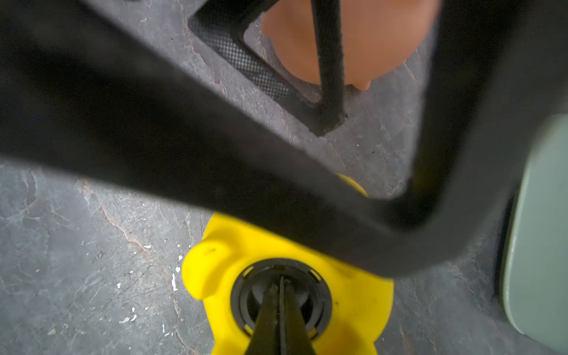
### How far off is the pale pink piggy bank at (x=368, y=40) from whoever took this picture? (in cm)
About 11.6 centimetres

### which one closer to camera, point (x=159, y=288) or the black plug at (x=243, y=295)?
The black plug at (x=243, y=295)

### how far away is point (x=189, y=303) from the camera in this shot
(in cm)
About 16.8 centimetres

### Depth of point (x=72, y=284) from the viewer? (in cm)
About 15.4 centimetres

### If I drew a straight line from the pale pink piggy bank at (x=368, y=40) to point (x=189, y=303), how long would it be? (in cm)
About 22.3 centimetres

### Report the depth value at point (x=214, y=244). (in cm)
About 8.6 centimetres

